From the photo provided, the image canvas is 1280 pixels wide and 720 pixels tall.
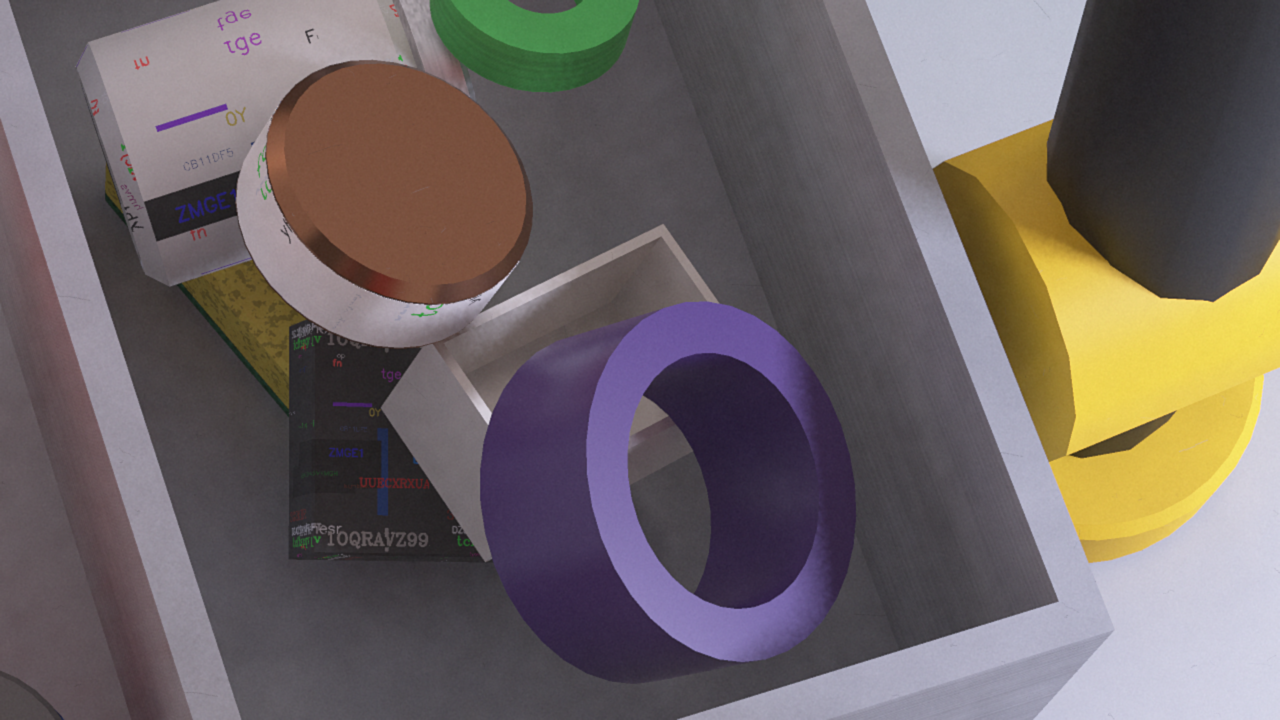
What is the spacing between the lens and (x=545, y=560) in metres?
1.11

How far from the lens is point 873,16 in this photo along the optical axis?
1.36m

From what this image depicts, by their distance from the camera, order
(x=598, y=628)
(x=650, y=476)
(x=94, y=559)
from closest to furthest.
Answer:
(x=598, y=628) < (x=94, y=559) < (x=650, y=476)

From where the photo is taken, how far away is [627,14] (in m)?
1.18

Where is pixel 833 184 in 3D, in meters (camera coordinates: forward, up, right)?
(1.207, 0.055, 0.061)

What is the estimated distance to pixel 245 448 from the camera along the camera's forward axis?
1268 mm

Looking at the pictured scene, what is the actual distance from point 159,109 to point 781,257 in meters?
0.22

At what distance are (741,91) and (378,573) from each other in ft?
0.65

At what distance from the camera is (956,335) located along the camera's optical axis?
3.726ft

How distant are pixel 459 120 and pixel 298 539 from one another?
0.15m

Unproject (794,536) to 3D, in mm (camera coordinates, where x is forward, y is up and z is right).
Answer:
(1153, -53, 46)

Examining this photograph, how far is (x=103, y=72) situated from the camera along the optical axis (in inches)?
46.74

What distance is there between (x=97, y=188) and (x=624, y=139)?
181 millimetres

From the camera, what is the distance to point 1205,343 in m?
1.17

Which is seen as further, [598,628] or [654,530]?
[654,530]

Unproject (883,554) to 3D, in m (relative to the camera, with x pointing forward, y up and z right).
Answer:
(1.264, -0.064, 0.080)

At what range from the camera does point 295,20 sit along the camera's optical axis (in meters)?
1.19

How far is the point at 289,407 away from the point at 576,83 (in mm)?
145

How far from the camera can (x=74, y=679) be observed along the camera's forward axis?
123.6cm

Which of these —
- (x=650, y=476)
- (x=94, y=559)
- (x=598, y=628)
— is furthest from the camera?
(x=650, y=476)

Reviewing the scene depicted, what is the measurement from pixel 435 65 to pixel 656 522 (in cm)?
18.2

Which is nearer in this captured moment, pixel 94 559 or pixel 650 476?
pixel 94 559
